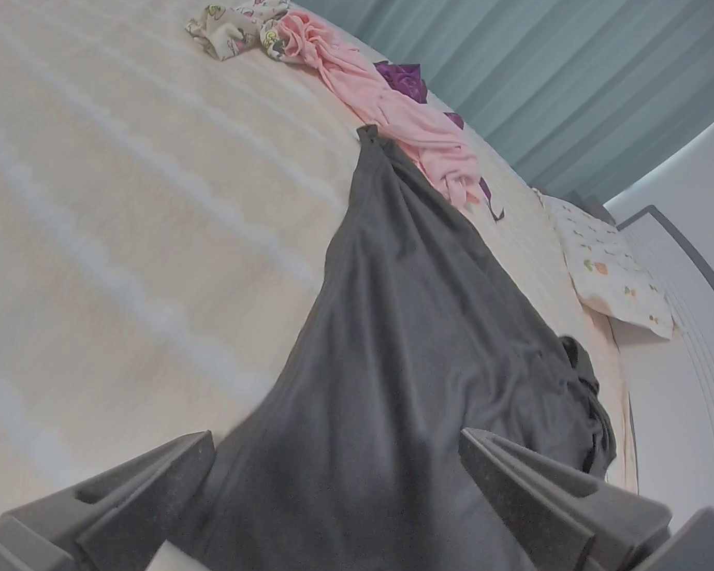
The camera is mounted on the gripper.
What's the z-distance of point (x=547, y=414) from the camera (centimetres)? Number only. 23.9
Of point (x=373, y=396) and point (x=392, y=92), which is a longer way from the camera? point (x=392, y=92)
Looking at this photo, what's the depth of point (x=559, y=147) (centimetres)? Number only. 117.1
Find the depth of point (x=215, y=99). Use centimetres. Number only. 20.4
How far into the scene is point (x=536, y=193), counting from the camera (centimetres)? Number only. 105.2
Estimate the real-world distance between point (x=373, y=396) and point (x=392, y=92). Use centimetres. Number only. 39.5
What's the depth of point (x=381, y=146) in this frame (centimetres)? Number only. 27.7
